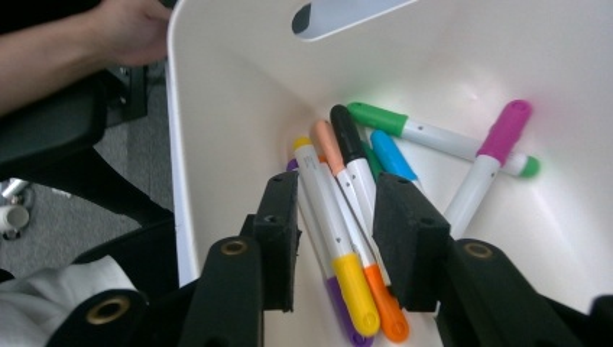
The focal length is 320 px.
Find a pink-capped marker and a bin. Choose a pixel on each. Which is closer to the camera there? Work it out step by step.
Pink-capped marker: pixel (505, 130), depth ≈ 19.5 cm
Bin: pixel (443, 58), depth ≈ 22.0 cm
Compare the depths: 19.5 < 22.0
Closer: pink-capped marker
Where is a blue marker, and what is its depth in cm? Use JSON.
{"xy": [395, 164], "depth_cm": 21.5}
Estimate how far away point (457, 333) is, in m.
0.07
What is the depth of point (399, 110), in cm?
24.1
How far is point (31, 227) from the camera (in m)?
1.14
